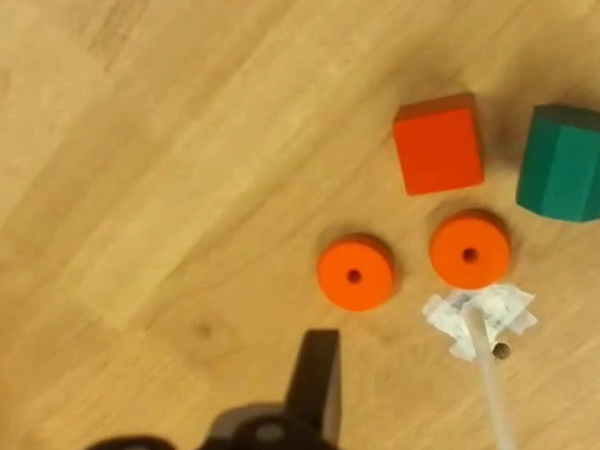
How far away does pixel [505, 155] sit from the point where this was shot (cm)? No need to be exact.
About 33cm from the camera.
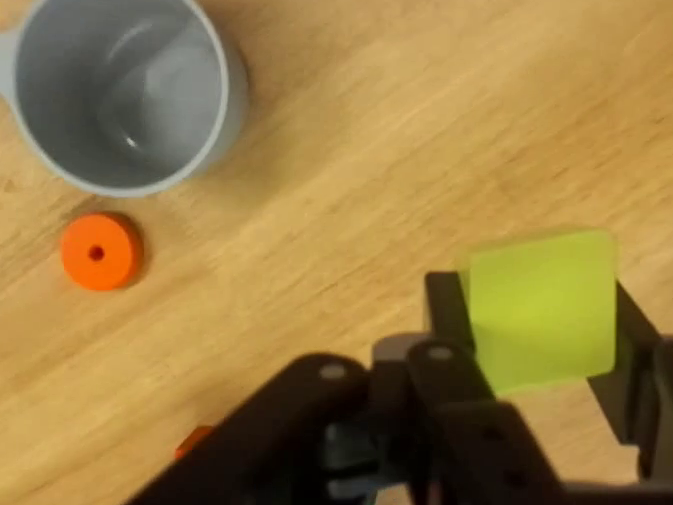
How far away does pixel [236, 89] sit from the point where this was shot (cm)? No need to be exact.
About 30cm from the camera.
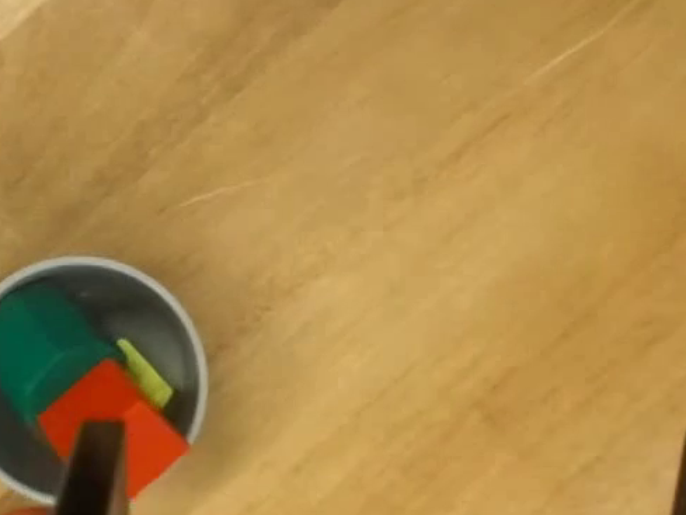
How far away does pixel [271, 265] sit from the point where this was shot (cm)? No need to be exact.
About 41cm from the camera.
